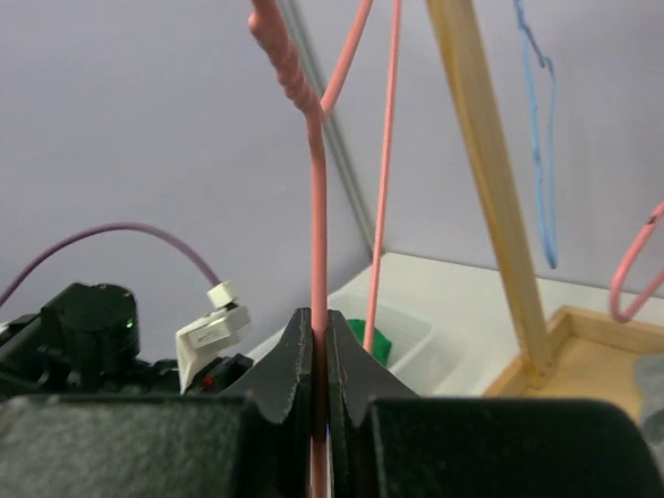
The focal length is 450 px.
In the comparison between point x=166, y=111 and point x=82, y=377, the closer to the camera is point x=82, y=377.
The 3D distance between point x=6, y=51 and point x=433, y=304 comes to 84.2 cm.
The segment joining point x=419, y=218 and point x=418, y=28 has a length of 39.9 cm.
